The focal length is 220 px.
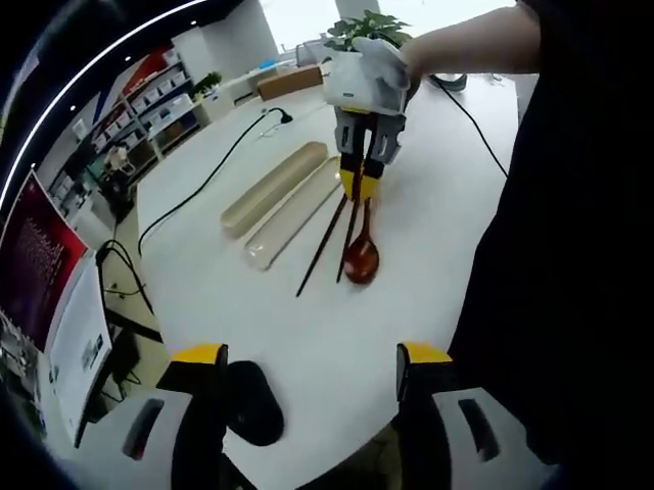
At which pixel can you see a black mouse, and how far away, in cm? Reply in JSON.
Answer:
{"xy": [250, 403], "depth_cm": 16.2}

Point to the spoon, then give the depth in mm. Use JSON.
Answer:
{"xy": [360, 258], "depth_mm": 236}

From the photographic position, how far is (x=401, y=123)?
0.639 feet

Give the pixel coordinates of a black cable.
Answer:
(205, 184)

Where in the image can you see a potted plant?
(368,25)

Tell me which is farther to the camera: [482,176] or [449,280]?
[482,176]

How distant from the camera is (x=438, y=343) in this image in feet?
0.588

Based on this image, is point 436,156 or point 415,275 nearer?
point 415,275

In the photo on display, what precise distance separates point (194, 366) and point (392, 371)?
0.177 meters

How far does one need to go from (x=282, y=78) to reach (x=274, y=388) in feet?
3.513

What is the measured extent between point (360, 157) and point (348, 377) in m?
0.246

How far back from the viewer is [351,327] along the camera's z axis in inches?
8.40

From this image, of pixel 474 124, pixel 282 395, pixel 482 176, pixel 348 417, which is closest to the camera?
pixel 348 417

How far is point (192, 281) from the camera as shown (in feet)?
0.983

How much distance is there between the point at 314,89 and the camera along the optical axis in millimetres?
760

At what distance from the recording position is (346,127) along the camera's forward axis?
22.9 centimetres

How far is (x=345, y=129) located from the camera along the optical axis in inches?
9.10

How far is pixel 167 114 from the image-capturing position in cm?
299.1

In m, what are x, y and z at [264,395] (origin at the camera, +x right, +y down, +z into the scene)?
(-0.057, 0.150, 0.174)

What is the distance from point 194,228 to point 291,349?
310 millimetres

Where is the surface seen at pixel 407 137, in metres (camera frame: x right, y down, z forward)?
(0.182, -0.231, 0.389)
